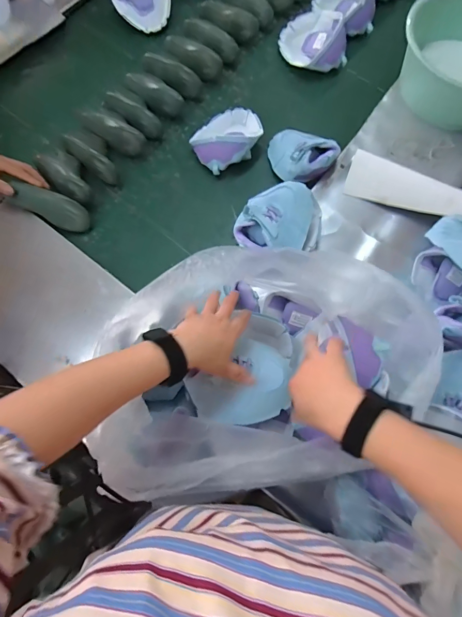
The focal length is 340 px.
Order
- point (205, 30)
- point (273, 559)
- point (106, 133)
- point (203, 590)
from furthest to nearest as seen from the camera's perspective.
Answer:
point (205, 30) > point (106, 133) > point (273, 559) > point (203, 590)

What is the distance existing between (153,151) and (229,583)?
0.794 m

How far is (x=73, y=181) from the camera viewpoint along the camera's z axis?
68.7cm

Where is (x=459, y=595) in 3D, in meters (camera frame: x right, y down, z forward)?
(0.226, 0.283, 0.341)

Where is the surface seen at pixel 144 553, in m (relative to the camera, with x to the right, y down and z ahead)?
(-0.054, 0.154, 0.217)

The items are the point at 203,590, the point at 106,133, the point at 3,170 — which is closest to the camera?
the point at 203,590

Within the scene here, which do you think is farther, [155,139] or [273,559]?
[155,139]

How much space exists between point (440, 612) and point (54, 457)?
389mm

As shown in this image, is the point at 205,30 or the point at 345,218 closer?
the point at 345,218

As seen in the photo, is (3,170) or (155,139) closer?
(3,170)

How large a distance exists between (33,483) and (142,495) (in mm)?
189

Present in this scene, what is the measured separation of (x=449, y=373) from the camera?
538 mm

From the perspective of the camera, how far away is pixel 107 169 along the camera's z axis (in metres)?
0.723

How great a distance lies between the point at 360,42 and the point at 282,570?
3.596ft

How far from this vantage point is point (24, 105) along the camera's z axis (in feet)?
2.640

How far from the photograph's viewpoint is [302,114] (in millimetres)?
797

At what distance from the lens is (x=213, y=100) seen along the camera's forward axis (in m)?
0.830

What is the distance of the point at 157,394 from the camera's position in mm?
526

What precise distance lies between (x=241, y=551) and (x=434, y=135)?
86.1 cm

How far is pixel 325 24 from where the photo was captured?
822 millimetres

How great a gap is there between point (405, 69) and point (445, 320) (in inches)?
24.29

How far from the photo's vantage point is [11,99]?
805 millimetres

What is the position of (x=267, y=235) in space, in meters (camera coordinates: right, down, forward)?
(0.064, -0.129, 0.608)
